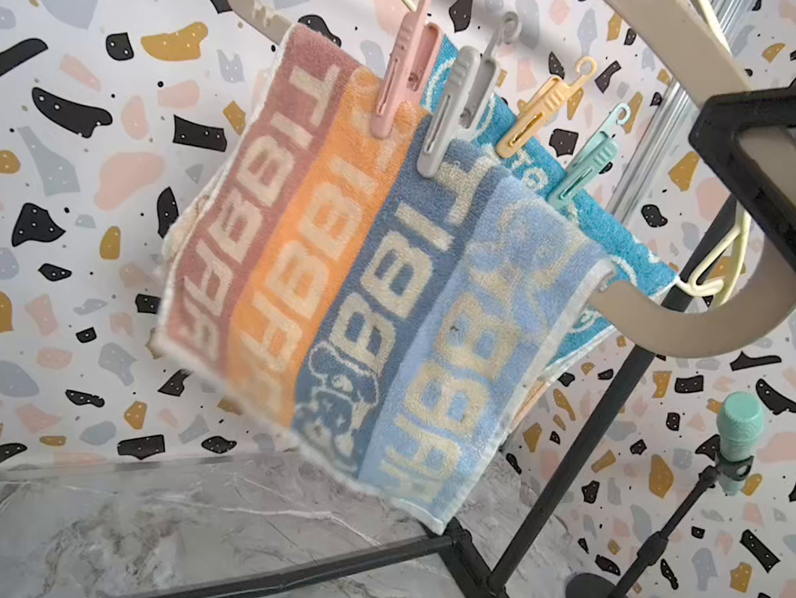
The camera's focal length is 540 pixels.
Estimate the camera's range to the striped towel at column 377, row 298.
Close to 29.3 cm.
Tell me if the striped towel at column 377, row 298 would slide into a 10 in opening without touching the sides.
Yep.
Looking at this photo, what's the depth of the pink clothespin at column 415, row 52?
About 26.0 cm from the camera.
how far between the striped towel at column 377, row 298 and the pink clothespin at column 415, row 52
11.5 cm
